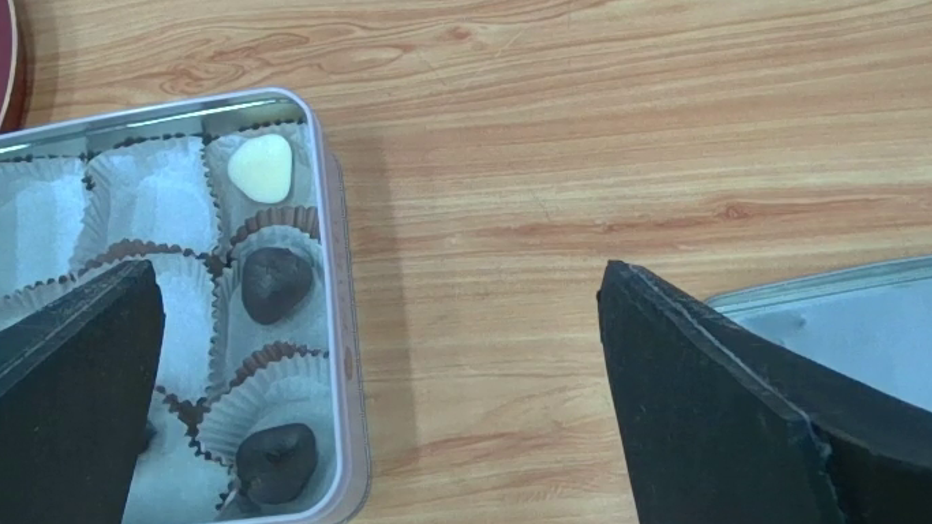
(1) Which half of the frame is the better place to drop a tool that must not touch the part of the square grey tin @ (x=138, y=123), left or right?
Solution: Right
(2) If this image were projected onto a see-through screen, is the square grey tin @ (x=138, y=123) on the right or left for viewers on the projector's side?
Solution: Left
